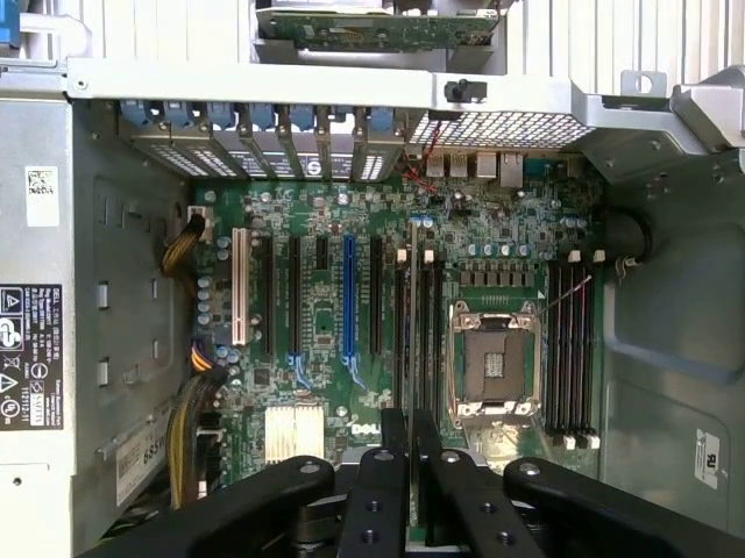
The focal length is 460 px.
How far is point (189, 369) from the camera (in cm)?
35.0
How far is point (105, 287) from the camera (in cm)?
22.6
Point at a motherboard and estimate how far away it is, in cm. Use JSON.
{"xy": [353, 301], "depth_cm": 35.3}
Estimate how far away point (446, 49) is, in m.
0.367
